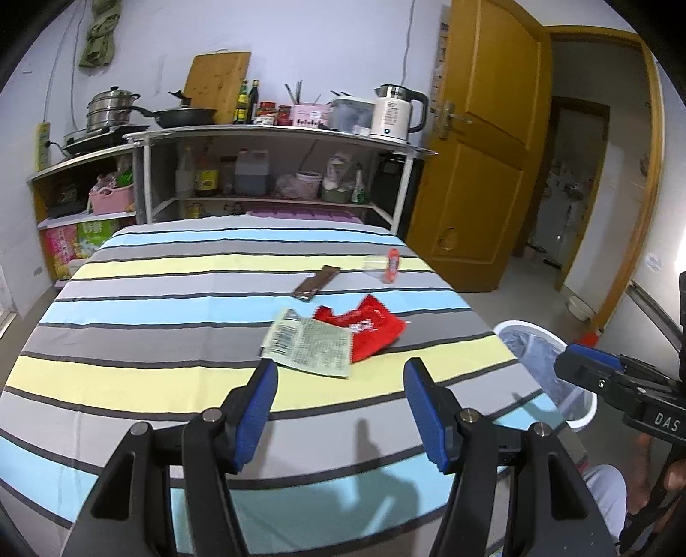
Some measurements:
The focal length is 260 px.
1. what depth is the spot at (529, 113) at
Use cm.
88.9
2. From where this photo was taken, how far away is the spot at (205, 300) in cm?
26.3
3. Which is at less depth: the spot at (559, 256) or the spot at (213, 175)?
spot at (213, 175)
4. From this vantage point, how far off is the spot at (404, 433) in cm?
17.1
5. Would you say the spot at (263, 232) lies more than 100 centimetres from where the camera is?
No.
